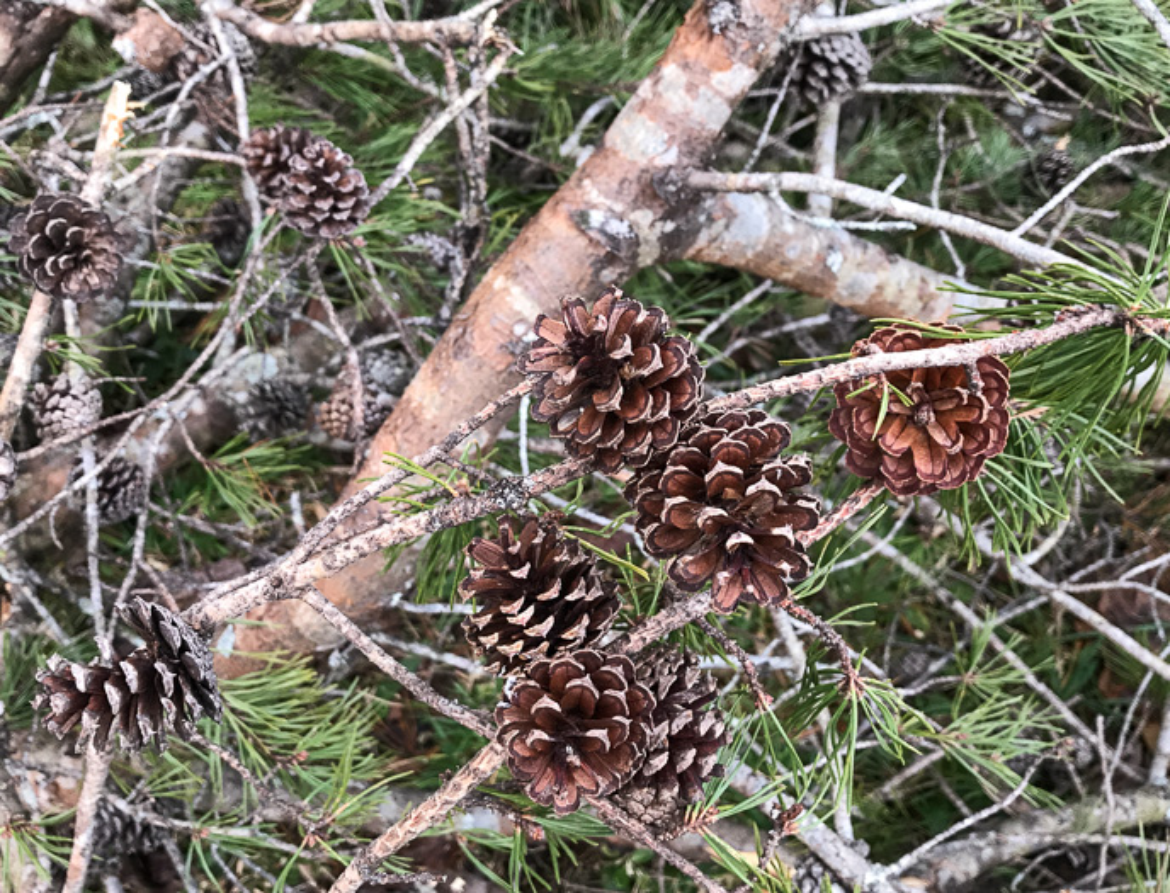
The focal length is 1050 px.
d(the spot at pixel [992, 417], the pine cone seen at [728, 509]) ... 8.2 cm
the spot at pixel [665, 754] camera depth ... 30.6 cm
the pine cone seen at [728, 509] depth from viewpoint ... 28.7 cm
